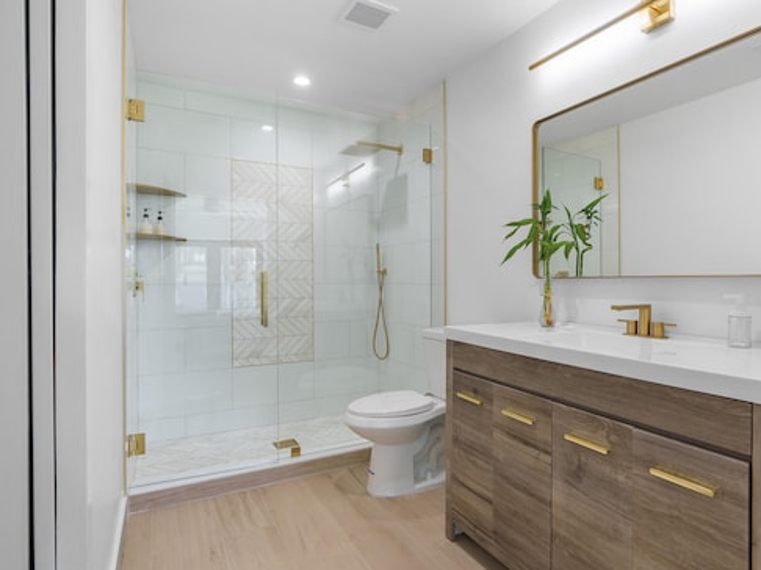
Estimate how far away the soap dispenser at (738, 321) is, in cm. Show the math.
Endpoints: (737, 294), (741, 348)
Real span ~ 16.6 cm
Apparent span = sqrt((741 - 737)**2 + (348 - 294)**2) = 54 px
Focal length ~ 480 px
Depth = focal length * real span / apparent span = 480 * 16.6 / 54 = 147.6 cm
